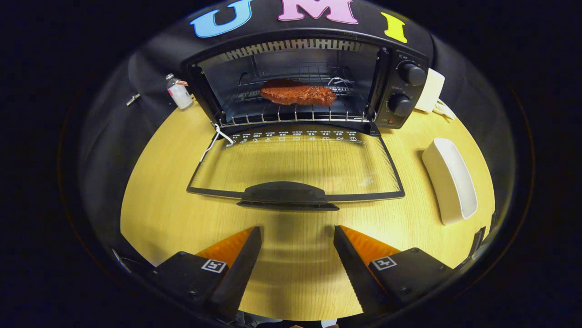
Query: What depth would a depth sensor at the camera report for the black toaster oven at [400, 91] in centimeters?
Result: 13.2 centimetres
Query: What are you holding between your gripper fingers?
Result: Nothing
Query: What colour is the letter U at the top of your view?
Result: Light blue
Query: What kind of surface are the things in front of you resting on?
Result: They are on a light wooden table with a rounded edge.
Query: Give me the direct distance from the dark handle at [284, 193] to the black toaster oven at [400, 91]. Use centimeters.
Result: 21.8 centimetres
